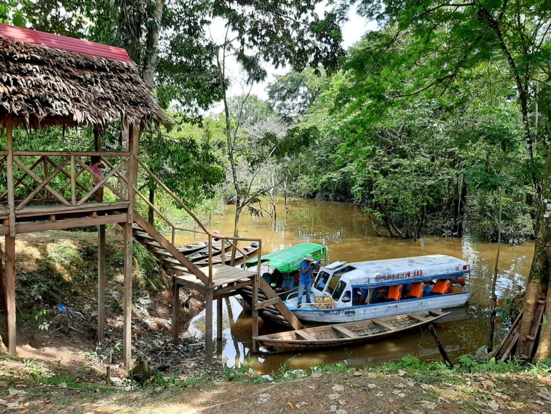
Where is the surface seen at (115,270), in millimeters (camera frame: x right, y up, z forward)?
(-4897, -1953, 11023)

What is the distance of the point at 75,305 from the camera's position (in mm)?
9000

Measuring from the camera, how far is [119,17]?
1015 cm

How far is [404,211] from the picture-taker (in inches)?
818

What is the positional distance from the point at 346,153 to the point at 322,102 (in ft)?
16.2

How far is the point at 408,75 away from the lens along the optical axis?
384 inches

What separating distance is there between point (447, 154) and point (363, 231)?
28.7 ft

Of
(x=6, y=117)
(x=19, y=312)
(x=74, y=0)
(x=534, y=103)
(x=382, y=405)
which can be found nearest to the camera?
(x=382, y=405)

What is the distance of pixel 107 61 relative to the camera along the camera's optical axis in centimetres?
748

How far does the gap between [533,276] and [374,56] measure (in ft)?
18.1

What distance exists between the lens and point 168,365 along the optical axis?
8.05 meters

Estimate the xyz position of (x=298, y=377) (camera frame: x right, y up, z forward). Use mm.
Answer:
(360, -2638, 5566)

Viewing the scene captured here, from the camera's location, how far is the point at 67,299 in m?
9.01

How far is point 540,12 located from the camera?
742 cm

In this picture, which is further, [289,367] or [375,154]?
[375,154]

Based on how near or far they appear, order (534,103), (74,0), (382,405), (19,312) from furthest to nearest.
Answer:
(74,0), (534,103), (19,312), (382,405)

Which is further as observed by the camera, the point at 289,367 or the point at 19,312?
the point at 289,367

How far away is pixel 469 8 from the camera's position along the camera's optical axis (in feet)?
25.5

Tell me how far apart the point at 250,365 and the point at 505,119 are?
13.0 metres

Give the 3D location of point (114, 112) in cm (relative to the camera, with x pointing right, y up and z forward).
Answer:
(-300, 176, 668)

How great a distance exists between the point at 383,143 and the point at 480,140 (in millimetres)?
10731

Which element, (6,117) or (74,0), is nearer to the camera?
(6,117)

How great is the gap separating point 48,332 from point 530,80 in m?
12.7
